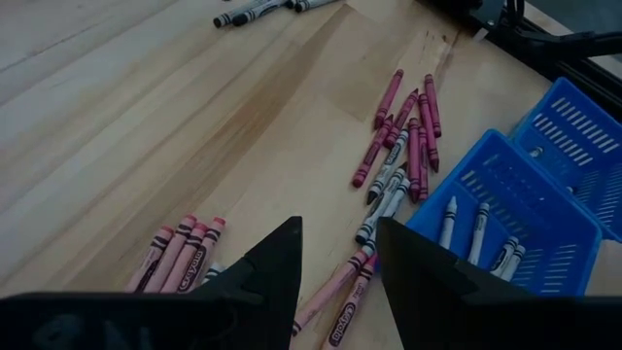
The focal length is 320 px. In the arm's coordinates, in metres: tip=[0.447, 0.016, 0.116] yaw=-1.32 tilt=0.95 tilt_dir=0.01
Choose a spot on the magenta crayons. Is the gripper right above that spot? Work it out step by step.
Magenta crayons: pixel (185, 258)
Going straight down, the gripper lands at: (272, 298)
Gap right in the picture ≈ -0.056 m
Gap up in the picture ≈ 0.019 m
Picture right, in the arm's axes = (cos(yaw), sin(yaw)) = (cos(-1.32), sin(-1.32)) = (0.248, -0.969)
Picture up, in the arm's axes = (-sin(yaw), cos(yaw)) = (0.969, 0.248)
Move = gap right × picture right + gap up × picture up = -0.056 × (0.248, -0.969) + 0.019 × (0.969, 0.248) = (0.005, 0.059) m
New position = tip + move = (0.447, 0.016) + (0.005, 0.059) = (0.452, 0.075) m
Distance to move = √(0.005² + 0.059²) = 0.059 m
Lined up (within 0.02 m)? 0.059 ≥ 0.02, so no
